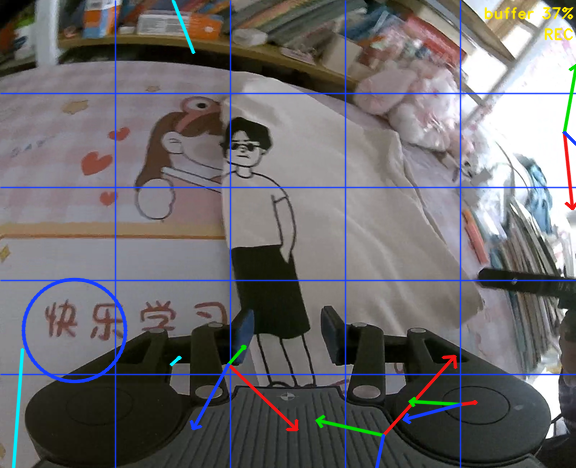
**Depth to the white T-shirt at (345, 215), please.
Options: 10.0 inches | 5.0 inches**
10.0 inches

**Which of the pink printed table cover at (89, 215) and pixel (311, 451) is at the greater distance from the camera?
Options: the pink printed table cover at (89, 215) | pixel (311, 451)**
the pink printed table cover at (89, 215)

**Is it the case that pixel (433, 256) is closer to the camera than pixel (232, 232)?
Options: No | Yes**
No

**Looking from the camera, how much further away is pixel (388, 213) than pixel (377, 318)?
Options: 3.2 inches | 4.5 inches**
3.2 inches

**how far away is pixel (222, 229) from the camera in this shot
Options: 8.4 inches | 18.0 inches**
8.4 inches

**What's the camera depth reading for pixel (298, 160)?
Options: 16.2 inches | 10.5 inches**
10.5 inches

